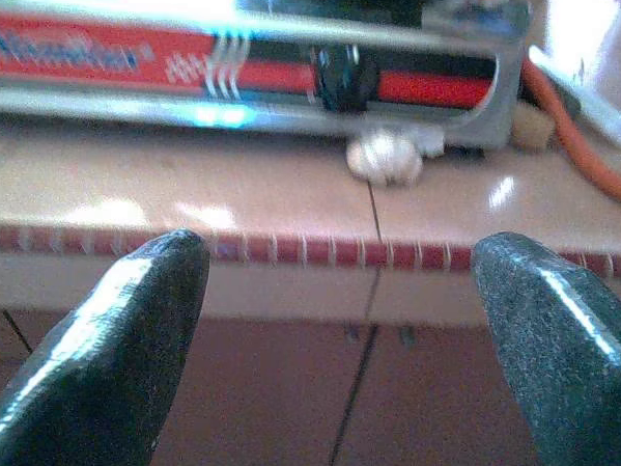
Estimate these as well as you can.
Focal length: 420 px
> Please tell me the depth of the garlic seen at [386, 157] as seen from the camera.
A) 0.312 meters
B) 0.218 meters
A) 0.312 meters
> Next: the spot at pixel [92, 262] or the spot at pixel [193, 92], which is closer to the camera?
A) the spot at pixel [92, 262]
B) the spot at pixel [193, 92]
A) the spot at pixel [92, 262]
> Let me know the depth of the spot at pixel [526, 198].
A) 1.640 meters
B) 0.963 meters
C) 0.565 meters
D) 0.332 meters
D) 0.332 meters
